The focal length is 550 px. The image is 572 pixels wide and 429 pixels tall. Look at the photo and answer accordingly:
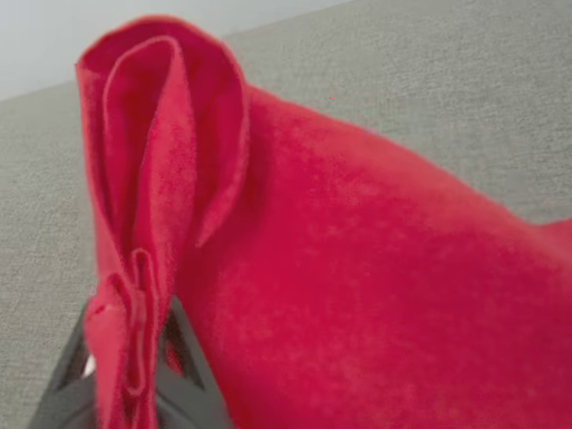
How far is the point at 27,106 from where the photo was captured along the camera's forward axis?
0.424m

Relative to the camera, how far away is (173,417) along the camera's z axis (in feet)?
0.232

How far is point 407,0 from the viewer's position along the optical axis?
35.6 cm

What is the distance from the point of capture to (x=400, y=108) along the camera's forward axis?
265 millimetres

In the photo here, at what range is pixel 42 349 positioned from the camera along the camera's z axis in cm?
21.2

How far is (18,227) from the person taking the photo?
27.6 centimetres

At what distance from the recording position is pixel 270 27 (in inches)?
15.26

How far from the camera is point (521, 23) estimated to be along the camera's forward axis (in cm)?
29.5

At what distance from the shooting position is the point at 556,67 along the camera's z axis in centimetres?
26.0

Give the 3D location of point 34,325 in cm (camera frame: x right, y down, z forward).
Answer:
(-10.9, 4.9, 22.3)

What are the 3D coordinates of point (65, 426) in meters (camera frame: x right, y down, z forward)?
(-0.028, 0.028, 0.067)

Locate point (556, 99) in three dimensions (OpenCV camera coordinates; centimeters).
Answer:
(10.2, -4.4, 24.4)
